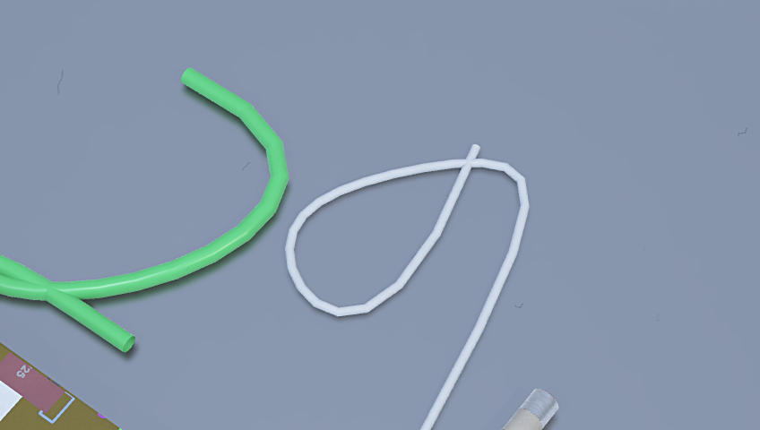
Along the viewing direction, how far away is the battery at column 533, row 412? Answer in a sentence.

I'd say 26.4 in.

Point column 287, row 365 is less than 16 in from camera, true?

no

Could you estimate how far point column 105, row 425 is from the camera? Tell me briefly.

25.7 in, roughly.

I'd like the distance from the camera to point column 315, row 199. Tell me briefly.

Estimated at 28.4 in.

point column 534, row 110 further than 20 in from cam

yes

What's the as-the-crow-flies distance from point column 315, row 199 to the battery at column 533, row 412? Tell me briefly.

Best guess: 4.6 in.

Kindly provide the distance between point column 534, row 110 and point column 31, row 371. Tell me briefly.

Around 8.3 in, point to point.

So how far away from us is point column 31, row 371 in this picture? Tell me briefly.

26.1 in or so.

